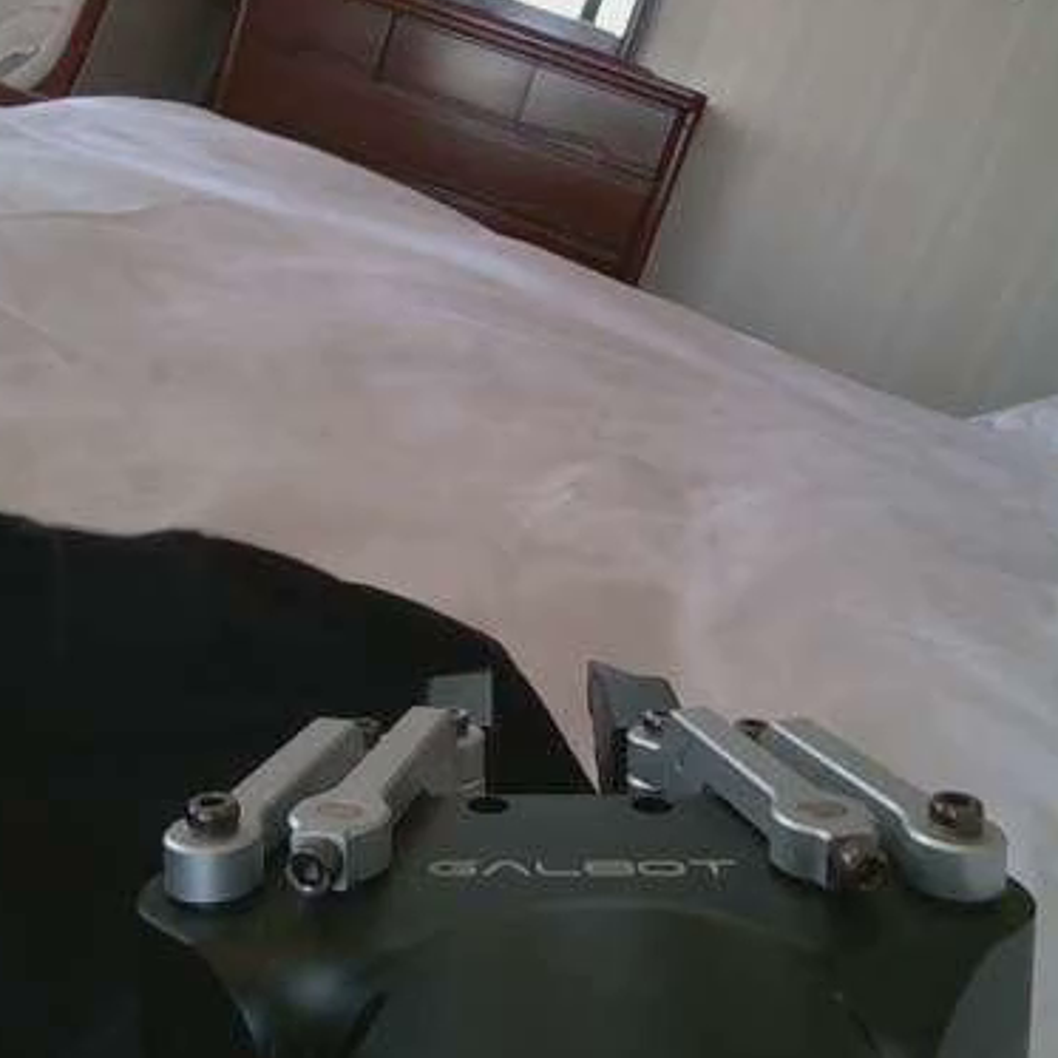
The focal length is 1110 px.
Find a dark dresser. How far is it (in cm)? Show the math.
Position in the image: (554, 140)
Opposite edges: (235, 26), (671, 189)
Span in the image = sqrt((671 - 235)**2 + (189 - 26)**2) = 465 px
True span ~ 112.6 cm
Distance from the camera = focal length * true span / span in the image = 1110 * 112.6 / 465 = 268.8 cm
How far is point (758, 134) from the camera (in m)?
2.972
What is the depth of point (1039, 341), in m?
2.960
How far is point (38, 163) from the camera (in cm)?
74.8
